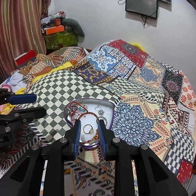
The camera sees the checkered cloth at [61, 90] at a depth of 0.231 metres.
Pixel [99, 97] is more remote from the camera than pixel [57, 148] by 0.165 metres.
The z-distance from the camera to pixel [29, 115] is 0.098 metres.
